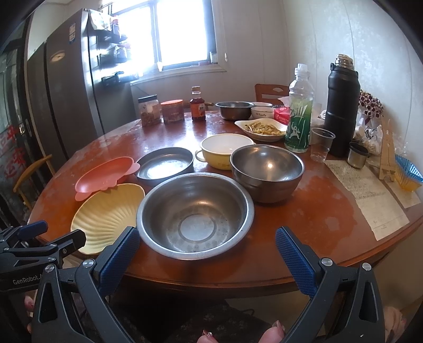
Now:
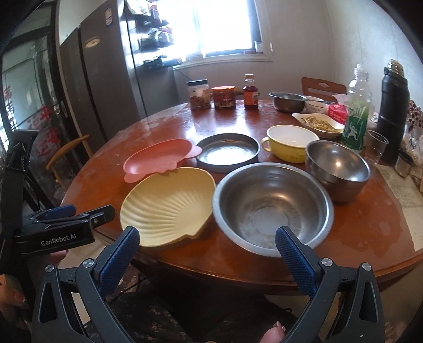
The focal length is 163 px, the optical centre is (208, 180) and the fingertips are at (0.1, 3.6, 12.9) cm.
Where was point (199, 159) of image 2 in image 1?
[138, 175]
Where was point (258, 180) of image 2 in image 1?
[183, 190]
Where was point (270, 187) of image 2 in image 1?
[195, 196]
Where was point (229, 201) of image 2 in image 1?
[155, 213]
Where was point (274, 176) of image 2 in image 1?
[199, 185]
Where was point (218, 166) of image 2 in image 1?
[155, 180]
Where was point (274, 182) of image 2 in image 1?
[199, 191]
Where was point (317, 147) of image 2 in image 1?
[245, 152]
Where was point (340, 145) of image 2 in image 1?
[274, 147]
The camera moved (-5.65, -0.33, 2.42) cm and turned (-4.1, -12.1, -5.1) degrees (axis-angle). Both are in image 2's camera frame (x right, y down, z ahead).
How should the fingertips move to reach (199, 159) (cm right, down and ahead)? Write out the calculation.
In image 1: (138, 175)
Lens distortion: too large to triangulate
Depth ≈ 30.0 cm
Right of the camera ≈ -1.8 cm
Down from the camera ≈ -3.8 cm
Offset = (right, down, depth) - fingertips = (-1.8, -3.8, 30.0) - (0.1, 3.6, 12.9) = (-1.9, -7.4, 17.1) cm
Is that point where the fingertips would close? no
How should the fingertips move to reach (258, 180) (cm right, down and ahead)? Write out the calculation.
In image 1: (183, 190)
Lens distortion: small
With the camera's turn undone = (183, 190) rotated by (4.1, 12.1, 5.1) degrees = (217, 178)
Shift in x = 217 - 258 = -41 px
Pixels from centre = 217 - 208 = 9 px
Depth = (focal length * move right - pixels from centre * move ahead) / shift = (163 * (-5.65) - 9 * 2.42) / (-41) = (-920.95 - 21.78) / (-41) = -942.73 / (-41) = 23.0 cm
Right of the camera ≈ 7.3 cm
Down from the camera ≈ -0.1 cm
Offset = (right, down, depth) - fingertips = (7.3, -0.1, 23.0) - (0.1, 3.6, 12.9) = (7.2, -3.7, 10.1) cm
Is that point where the fingertips would close? no
